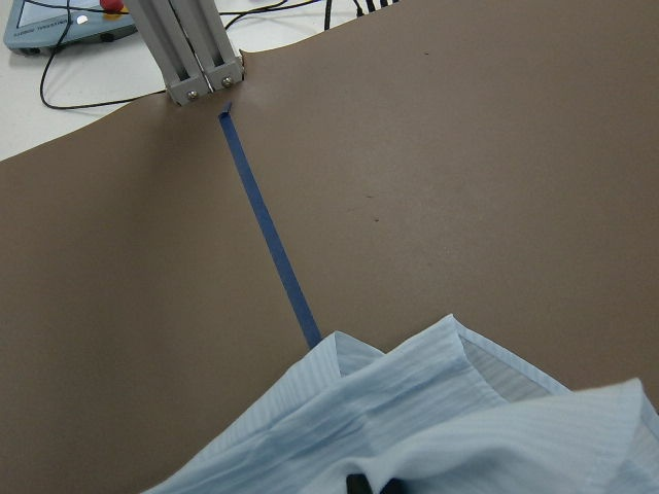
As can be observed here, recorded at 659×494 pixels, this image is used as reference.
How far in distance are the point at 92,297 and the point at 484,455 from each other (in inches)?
11.10

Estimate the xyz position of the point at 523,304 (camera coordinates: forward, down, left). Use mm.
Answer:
(296, 36, -120)

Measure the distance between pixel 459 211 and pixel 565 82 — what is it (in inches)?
5.84

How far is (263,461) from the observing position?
26.8cm

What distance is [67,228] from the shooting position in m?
0.379

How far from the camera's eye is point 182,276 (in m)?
0.342

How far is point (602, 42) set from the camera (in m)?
0.392

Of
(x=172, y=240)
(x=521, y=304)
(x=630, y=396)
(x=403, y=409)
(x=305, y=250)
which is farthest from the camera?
(x=172, y=240)

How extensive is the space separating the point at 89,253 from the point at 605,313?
0.361m

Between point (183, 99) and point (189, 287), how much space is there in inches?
7.12

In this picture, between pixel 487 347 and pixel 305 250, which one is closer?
pixel 487 347

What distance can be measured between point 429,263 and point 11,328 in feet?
0.988

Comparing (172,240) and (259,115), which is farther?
(259,115)

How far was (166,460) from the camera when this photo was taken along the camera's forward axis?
0.921 feet

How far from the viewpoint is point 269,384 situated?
11.57 inches

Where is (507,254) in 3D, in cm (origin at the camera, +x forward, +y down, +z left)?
(31.4, 0.6, -11.6)

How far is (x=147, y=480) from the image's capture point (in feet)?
0.910

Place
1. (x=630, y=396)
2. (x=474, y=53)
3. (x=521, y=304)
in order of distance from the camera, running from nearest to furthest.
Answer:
(x=630, y=396), (x=521, y=304), (x=474, y=53)

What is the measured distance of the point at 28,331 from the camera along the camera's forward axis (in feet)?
1.112

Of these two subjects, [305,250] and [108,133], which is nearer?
[305,250]

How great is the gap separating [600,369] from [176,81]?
377mm

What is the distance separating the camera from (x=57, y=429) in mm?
300

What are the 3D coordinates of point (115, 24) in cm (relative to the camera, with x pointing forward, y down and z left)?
(63.5, -29.6, 28.7)
